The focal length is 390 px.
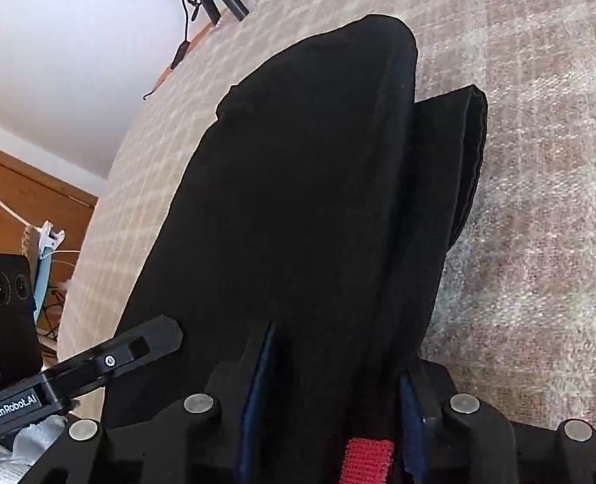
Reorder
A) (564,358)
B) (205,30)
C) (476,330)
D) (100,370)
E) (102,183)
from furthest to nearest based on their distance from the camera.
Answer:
(102,183), (205,30), (100,370), (476,330), (564,358)

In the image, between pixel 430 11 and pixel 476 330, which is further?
pixel 430 11

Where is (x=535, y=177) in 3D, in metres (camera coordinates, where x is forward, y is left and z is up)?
(0.103, -0.074, 0.020)

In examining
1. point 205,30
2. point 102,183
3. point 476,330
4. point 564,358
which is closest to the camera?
point 564,358

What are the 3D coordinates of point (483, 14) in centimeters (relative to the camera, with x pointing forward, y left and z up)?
(14.0, -8.3, 10.4)

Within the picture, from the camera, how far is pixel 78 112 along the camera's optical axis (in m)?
1.109

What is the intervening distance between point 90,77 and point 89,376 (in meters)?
1.007

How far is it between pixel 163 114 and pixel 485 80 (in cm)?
46.5

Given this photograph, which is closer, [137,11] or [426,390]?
[426,390]

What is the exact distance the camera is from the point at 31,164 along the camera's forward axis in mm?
1587

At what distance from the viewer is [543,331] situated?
8.7 centimetres

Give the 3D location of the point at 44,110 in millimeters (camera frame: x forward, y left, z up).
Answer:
(1154, 947, 470)

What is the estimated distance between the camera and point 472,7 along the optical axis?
147mm

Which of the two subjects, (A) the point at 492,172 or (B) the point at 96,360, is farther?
(B) the point at 96,360

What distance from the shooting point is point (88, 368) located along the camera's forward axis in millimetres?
152

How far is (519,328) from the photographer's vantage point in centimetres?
9.3

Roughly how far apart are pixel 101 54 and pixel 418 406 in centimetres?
98.1

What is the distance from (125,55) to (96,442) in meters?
0.912

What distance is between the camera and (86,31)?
2.246 ft

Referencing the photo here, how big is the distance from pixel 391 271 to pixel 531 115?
0.243ft

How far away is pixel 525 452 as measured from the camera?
0.061m

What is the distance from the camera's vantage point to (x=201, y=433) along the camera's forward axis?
7.3 centimetres

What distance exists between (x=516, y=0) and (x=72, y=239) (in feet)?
6.272
